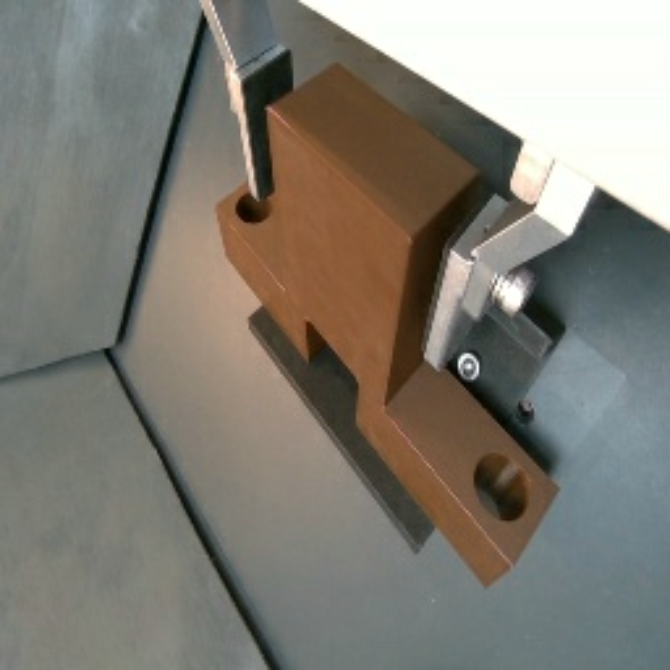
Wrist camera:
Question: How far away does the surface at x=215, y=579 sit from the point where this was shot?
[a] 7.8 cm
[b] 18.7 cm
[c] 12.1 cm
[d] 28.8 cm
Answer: d

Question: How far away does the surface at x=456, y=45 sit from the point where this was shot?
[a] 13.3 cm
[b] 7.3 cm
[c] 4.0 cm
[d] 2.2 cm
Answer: b

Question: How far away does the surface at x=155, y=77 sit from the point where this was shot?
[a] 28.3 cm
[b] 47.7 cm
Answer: a

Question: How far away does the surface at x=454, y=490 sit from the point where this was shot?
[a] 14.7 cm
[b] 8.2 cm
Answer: a

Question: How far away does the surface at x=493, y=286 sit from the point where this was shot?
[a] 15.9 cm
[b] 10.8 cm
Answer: b

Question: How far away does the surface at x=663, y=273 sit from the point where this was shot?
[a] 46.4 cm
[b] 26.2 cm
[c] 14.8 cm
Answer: c

